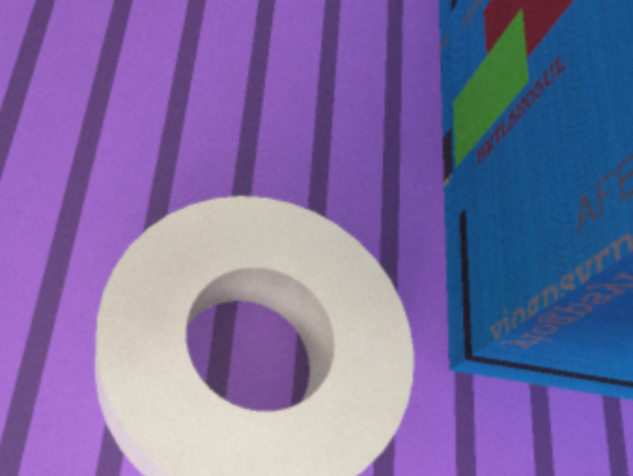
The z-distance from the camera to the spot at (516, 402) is 0.18 meters.
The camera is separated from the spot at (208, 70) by 0.20 meters.
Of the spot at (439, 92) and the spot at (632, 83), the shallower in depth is the spot at (632, 83).
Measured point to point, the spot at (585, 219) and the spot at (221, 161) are 0.09 meters apart.
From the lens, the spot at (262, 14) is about 0.22 meters away.
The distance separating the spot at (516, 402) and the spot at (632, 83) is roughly 0.08 meters.
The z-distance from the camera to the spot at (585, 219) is 0.14 meters.
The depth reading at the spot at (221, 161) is 0.19 meters.
